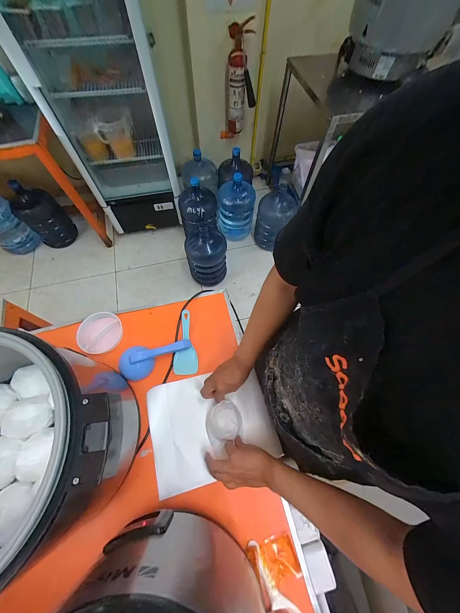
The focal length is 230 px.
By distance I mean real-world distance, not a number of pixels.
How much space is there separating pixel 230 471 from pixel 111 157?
1.57 meters

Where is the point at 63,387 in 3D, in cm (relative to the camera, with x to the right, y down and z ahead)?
(-25.9, 12.6, 36.0)

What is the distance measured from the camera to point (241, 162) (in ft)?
5.69

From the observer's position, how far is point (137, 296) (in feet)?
5.40

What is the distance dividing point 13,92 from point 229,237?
1.30m

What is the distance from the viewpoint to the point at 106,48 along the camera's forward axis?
0.83 metres

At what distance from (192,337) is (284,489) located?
46.0 centimetres

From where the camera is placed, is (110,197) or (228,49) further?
(110,197)

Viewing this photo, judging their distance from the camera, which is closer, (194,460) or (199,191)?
(194,460)

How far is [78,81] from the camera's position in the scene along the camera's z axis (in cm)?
93.2

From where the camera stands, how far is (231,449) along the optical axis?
54.5 cm

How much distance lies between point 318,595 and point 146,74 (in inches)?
67.71

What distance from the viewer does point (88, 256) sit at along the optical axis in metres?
1.70

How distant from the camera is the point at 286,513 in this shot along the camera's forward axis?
54.6 cm

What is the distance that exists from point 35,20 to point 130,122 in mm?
426

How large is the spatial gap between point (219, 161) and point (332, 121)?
100.1 centimetres

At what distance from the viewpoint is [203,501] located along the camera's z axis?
0.54 m

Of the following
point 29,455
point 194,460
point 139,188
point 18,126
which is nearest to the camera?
point 29,455

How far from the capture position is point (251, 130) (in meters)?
1.61

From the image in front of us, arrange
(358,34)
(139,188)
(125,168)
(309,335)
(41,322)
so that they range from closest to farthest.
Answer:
(309,335) < (41,322) < (358,34) < (125,168) < (139,188)

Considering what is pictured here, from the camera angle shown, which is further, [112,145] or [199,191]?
[199,191]

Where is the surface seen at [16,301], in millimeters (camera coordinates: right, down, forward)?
(-1443, -32, 1571)

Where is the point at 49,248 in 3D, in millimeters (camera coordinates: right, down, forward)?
(-1288, -414, 1658)
